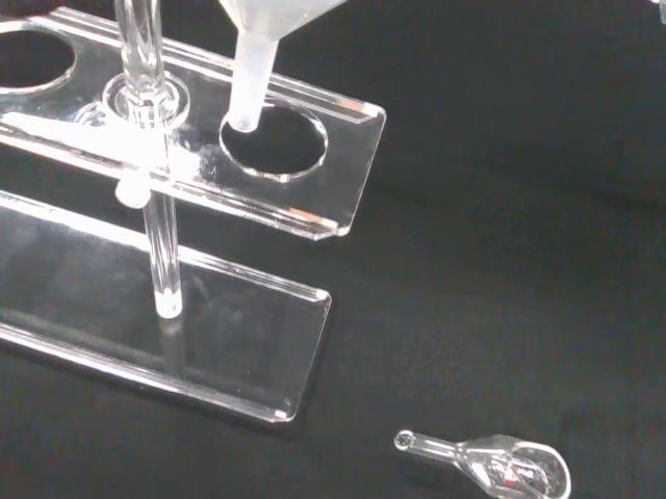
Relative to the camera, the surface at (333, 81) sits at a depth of 0.575 m.
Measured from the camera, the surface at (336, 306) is 0.444 m away.
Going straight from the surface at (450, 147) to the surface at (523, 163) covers 0.066 m.
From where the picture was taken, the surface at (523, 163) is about 0.557 m away.
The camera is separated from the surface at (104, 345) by 0.399 m.
